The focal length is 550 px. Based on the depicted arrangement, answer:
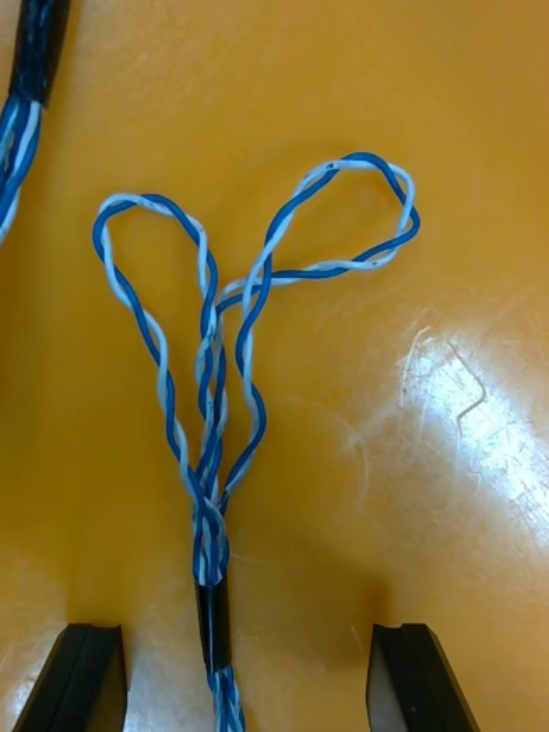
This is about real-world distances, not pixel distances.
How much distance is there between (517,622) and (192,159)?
10.6cm

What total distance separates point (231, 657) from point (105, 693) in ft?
0.08

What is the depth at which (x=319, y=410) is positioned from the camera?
9.3 centimetres

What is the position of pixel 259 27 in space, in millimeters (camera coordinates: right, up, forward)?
(-2, 48, 78)

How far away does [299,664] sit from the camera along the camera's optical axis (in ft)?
0.35

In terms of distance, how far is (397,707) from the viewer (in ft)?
0.27

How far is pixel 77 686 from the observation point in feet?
0.27

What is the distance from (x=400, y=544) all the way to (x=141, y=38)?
9.3 centimetres

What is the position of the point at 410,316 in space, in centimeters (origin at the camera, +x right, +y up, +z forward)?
(2.2, 0.8, 9.2)

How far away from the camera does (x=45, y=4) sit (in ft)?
0.23

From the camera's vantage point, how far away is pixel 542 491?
0.339 ft

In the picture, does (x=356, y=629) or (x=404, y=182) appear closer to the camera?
(x=404, y=182)

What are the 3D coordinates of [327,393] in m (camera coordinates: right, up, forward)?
(0.009, -0.005, 0.093)

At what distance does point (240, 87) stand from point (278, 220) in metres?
0.02

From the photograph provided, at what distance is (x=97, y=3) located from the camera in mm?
74

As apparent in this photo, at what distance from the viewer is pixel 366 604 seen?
0.10 m

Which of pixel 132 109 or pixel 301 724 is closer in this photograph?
pixel 132 109

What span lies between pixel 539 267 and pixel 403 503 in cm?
4.7

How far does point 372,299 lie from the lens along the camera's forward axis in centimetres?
9.0
